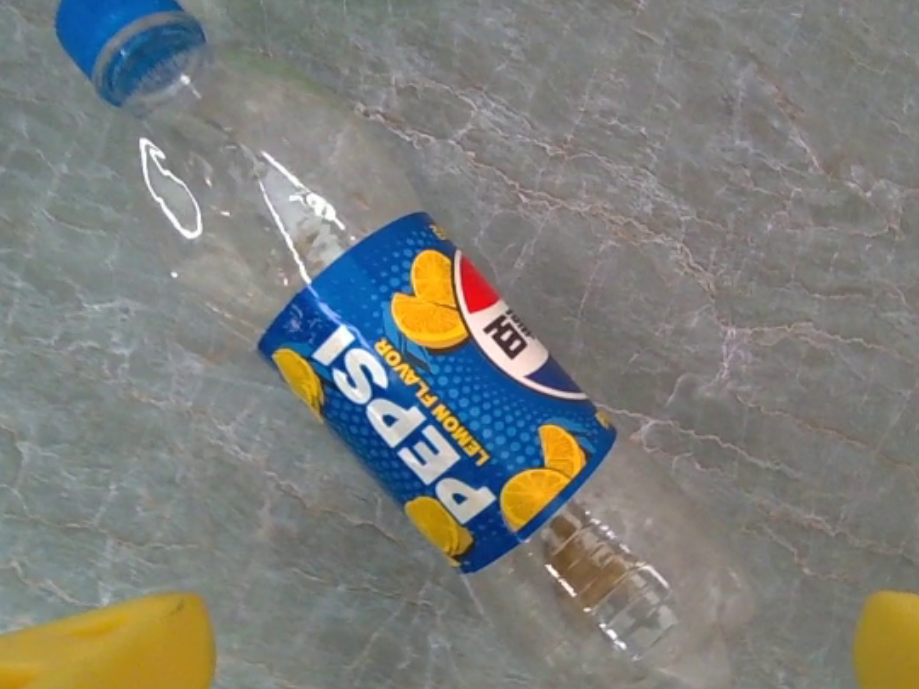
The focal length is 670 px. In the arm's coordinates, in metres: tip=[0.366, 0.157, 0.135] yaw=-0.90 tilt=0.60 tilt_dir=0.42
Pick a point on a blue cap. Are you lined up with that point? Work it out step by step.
Blue cap: pixel (130, 36)
Spot straight below the gripper: (486, 556)
Offset right in the image ≈ -0.084 m
Offset up in the image ≈ 0.121 m
Image right, in the arm's axes = (cos(yaw), sin(yaw)) = (cos(-0.90), sin(-0.90)) = (0.622, -0.783)
Image up, in the arm's axes = (-sin(yaw), cos(yaw)) = (0.783, 0.622)
Move = offset right · image right + offset up · image up = -0.084 · (0.622, -0.783) + 0.121 · (0.783, 0.622) = (0.042, 0.141) m
New position = tip + move = (0.366, 0.157) + (0.042, 0.141) = (0.408, 0.298) m
Distance to move = √(0.042² + 0.141²) = 0.147 m
Lined up (within 0.02 m)? 0.147 ≥ 0.02, so no
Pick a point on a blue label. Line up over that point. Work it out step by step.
Blue label: pixel (426, 417)
Spot straight below the gripper: (486, 556)
Offset right in the image ≈ -0.015 m
Offset up in the image ≈ 0.032 m
Image right, in the arm's axes = (cos(yaw), sin(yaw)) = (cos(-0.90), sin(-0.90)) = (0.622, -0.783)
Image up, in the arm's axes = (-sin(yaw), cos(yaw)) = (0.783, 0.622)
Move = offset right · image right + offset up · image up = -0.015 · (0.622, -0.783) + 0.032 · (0.783, 0.622) = (0.016, 0.032) m
New position = tip + move = (0.366, 0.157) + (0.016, 0.032) = (0.382, 0.189) m
Distance to move = √(0.016² + 0.032²) = 0.036 m
Lined up already (within 0.02 m)? 0.036 ≥ 0.02, so no
